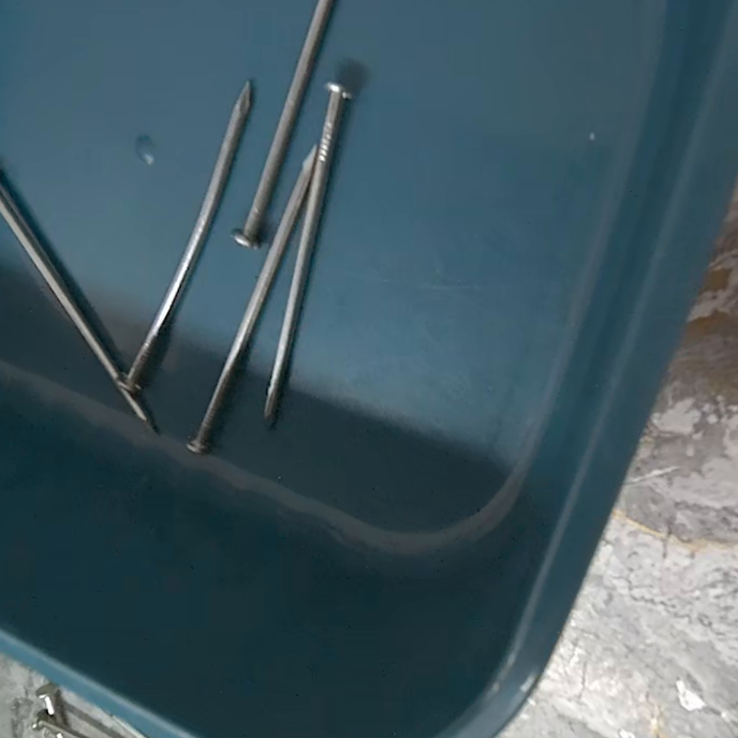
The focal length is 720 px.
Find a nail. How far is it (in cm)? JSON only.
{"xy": [237, 121], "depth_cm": 16.6}
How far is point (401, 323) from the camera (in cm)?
16.6
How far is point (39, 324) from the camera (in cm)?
20.2
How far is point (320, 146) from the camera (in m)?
0.16
